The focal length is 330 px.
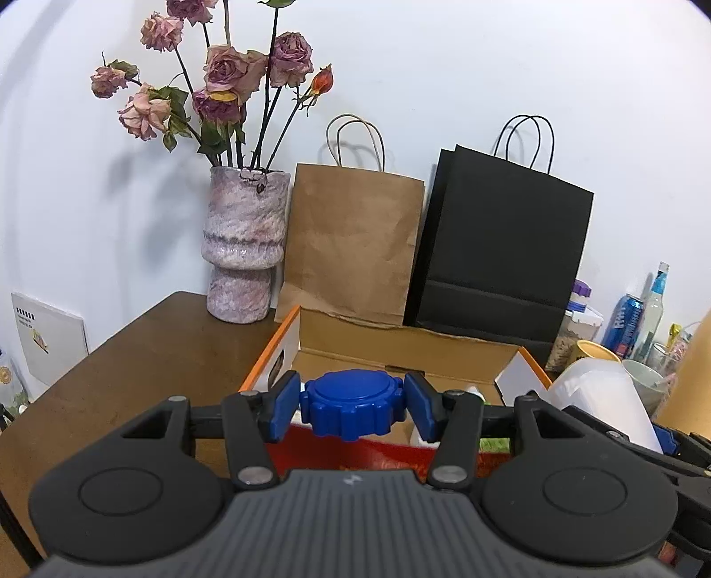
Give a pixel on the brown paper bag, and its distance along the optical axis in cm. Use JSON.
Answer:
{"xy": [351, 240], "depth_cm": 50.9}

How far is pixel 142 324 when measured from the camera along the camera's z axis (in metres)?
0.44

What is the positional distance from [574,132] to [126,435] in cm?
73.8

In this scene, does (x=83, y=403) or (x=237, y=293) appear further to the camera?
(x=237, y=293)

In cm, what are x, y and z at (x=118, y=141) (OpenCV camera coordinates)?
(-50.4, -33.2, 51.9)

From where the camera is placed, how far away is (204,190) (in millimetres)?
556

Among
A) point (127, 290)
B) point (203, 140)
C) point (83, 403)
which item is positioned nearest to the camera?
point (83, 403)

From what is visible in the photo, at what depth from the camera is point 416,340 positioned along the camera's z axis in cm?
45.1

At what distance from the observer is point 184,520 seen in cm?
4.2

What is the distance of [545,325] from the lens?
0.48 m

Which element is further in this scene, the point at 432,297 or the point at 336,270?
the point at 336,270

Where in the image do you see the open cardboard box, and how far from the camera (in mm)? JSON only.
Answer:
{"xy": [400, 343], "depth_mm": 455}

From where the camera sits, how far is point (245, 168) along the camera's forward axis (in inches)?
16.67

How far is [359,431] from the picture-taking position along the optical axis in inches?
4.96

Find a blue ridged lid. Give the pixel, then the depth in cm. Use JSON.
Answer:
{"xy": [353, 407], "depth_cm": 12.6}

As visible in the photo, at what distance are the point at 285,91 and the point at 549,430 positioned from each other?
59.9 centimetres

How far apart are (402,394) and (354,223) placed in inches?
15.73

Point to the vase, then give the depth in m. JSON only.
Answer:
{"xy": [242, 249], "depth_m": 0.460}

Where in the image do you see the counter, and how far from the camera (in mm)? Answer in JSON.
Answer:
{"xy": [133, 356], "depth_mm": 363}

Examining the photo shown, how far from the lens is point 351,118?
505 mm

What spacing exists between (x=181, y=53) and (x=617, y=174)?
0.93m

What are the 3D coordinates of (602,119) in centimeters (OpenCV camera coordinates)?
(51.2, -36.4, 46.5)
